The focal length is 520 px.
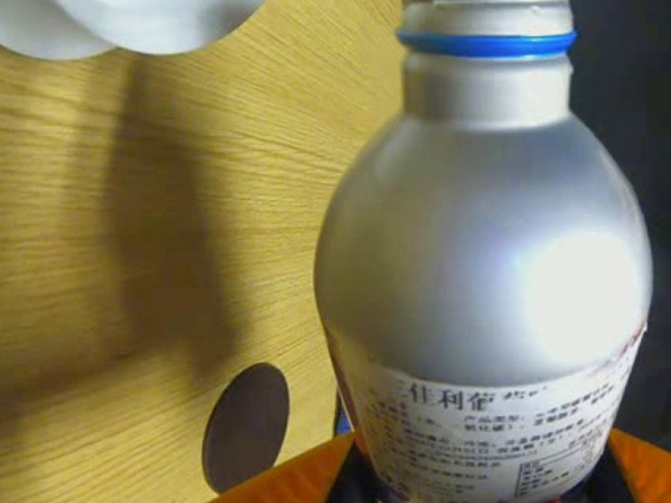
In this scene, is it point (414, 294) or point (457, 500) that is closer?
point (414, 294)

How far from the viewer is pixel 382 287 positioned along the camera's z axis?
0.256 feet

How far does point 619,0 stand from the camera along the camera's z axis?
408 millimetres

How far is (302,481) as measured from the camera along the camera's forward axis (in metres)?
0.119

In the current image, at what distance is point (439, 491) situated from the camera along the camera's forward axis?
0.325 feet

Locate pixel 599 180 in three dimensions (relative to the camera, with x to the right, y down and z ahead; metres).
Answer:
(0.042, -0.013, 0.072)

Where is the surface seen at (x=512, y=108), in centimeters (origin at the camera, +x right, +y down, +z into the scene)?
(2.7, -2.5, 7.2)

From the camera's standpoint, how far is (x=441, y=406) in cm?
8.1

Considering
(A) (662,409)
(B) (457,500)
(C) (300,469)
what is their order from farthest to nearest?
(A) (662,409) → (C) (300,469) → (B) (457,500)

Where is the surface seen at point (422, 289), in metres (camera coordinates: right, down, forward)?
(0.013, 0.006, 0.074)

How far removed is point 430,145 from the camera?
3.02 inches

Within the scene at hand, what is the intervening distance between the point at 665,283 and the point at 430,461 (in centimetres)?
44.2

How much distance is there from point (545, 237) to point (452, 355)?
25 mm

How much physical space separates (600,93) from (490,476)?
1.568 feet

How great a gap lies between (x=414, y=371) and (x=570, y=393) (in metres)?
0.027

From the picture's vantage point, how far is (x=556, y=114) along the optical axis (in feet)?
0.242

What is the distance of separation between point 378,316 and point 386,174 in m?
0.026

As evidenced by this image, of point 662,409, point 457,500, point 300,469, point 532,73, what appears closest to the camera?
point 532,73

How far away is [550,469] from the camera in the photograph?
90 mm

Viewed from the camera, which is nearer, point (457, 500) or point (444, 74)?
point (444, 74)

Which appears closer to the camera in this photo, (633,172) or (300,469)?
(300,469)

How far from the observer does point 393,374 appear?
0.083 metres
